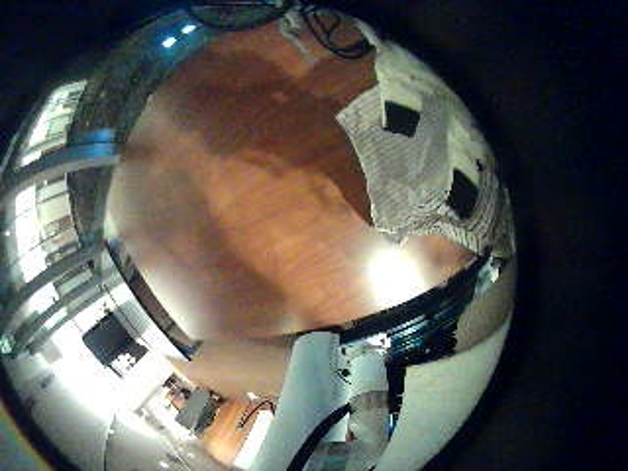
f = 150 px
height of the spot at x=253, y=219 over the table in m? 0.000
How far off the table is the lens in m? 0.200
